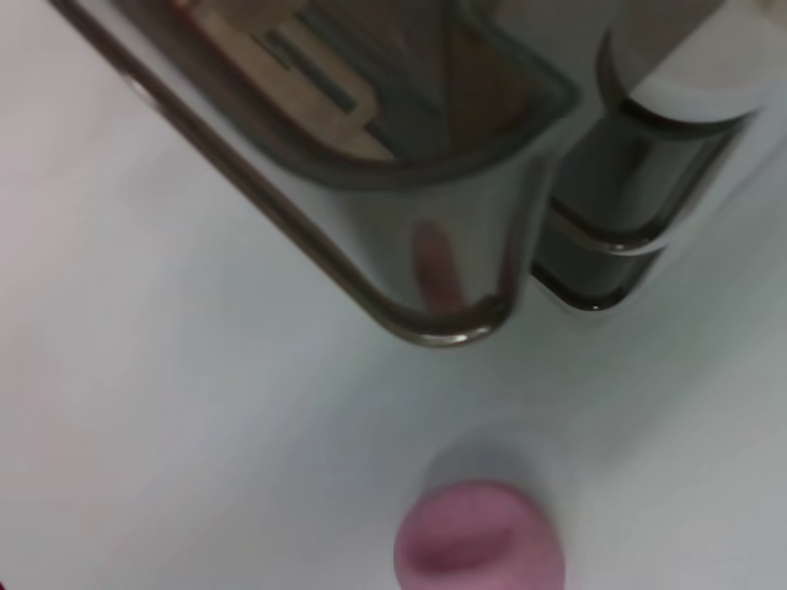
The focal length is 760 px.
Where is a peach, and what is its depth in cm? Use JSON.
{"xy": [480, 546], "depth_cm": 29.6}
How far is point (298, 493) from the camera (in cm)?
34.0
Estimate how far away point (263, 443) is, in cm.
34.5
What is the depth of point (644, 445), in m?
0.324
